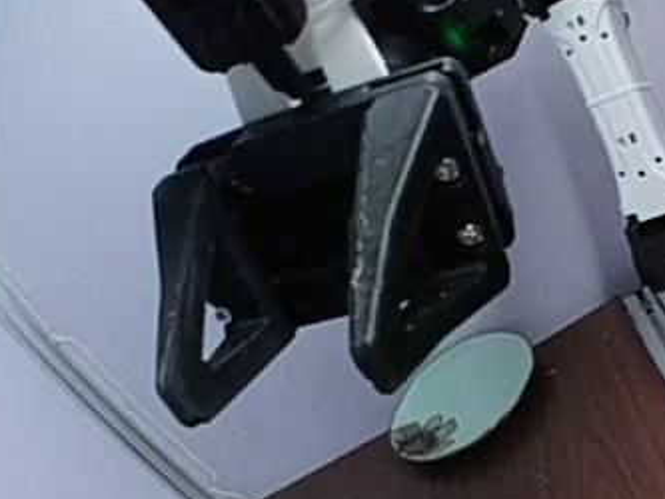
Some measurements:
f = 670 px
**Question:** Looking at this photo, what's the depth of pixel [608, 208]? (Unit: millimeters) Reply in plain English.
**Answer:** The z-distance from the camera to pixel [608, 208] is 723 mm.

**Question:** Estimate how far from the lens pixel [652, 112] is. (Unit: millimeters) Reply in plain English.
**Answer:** The estimated depth of pixel [652, 112] from the camera is 478 mm.

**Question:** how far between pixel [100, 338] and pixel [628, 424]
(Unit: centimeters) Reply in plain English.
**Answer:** The distance of pixel [100, 338] from pixel [628, 424] is about 70.3 cm.

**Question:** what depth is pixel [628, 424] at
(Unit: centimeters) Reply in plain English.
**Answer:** Pixel [628, 424] appears at a camera distance of 54.8 cm.

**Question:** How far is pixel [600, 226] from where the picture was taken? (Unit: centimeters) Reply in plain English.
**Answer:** The camera is separated from pixel [600, 226] by 73.3 cm.

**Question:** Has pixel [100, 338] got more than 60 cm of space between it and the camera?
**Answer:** yes

